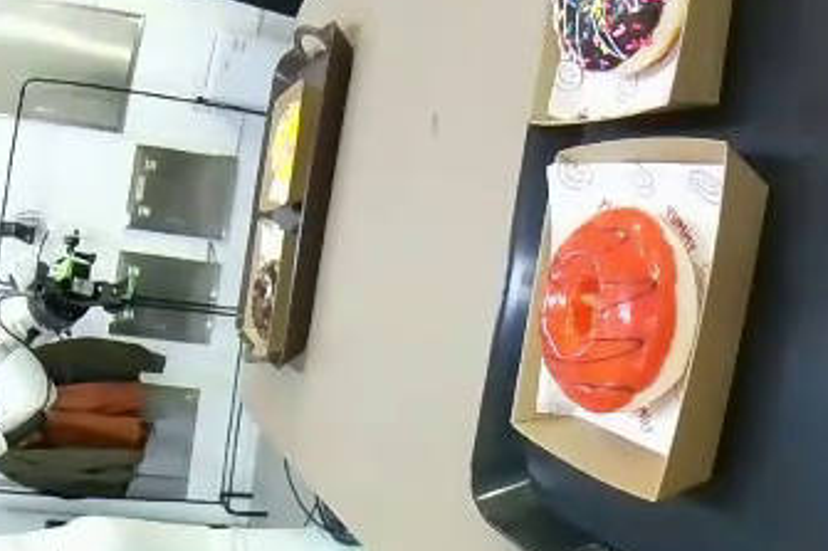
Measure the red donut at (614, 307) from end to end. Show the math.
Physical span ≈ 9.3 cm
Edge pixels: (609, 208), (609, 411)
Span in the image = 411 − 208 = 203 px
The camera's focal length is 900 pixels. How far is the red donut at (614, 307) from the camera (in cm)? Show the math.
Depth = focal length × physical span ÷ span in the image = 900 × 9.3 ÷ 203 = 41.2 cm
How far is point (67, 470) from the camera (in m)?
4.186
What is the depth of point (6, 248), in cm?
395.9
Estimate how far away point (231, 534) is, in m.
1.122
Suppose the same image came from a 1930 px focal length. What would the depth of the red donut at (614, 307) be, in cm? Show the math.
Depth = focal length × physical span ÷ span in the image = 1930 × 9.3 ÷ 203 = 88.4 cm
